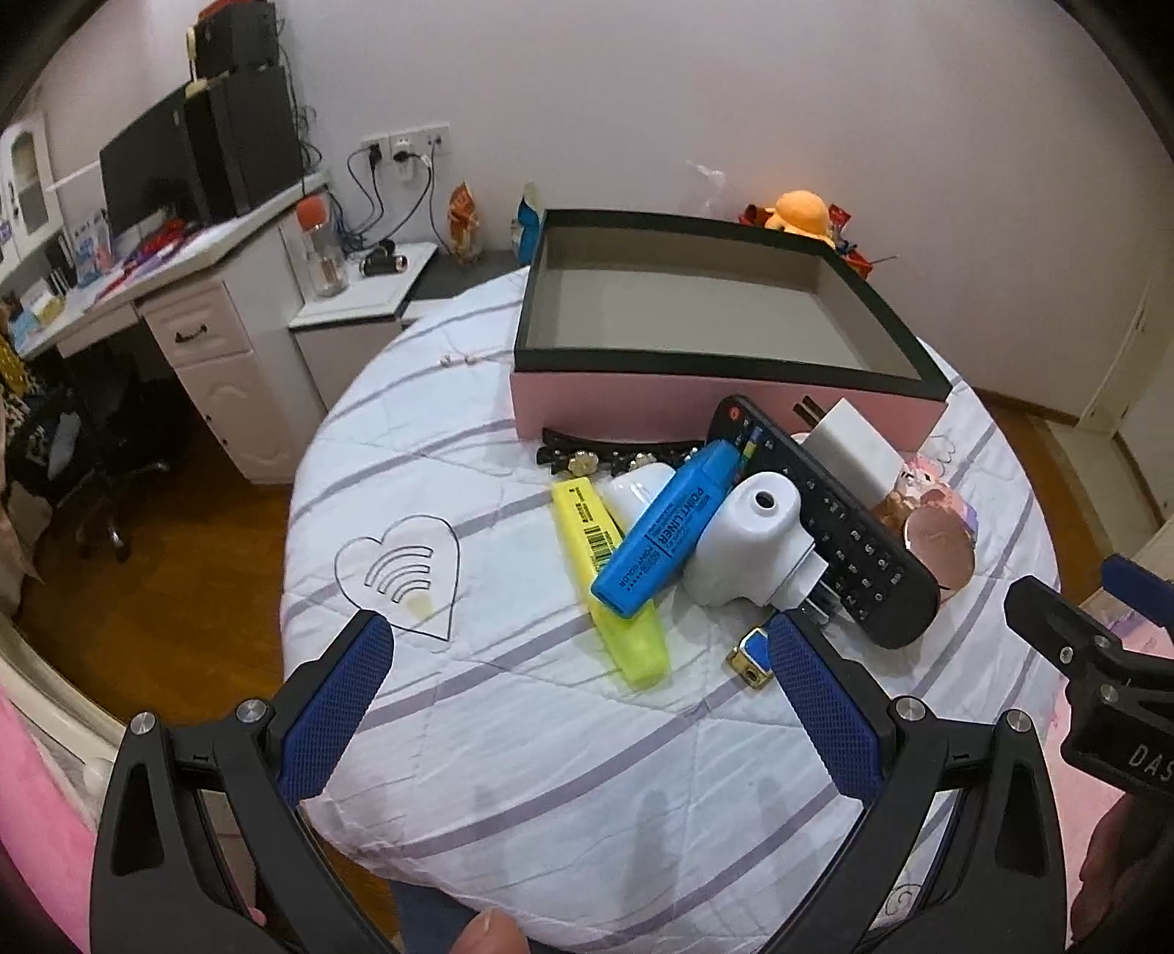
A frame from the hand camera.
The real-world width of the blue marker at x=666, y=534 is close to 2.6 centimeters.
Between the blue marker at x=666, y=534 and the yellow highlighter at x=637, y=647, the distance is 4.8 centimeters.
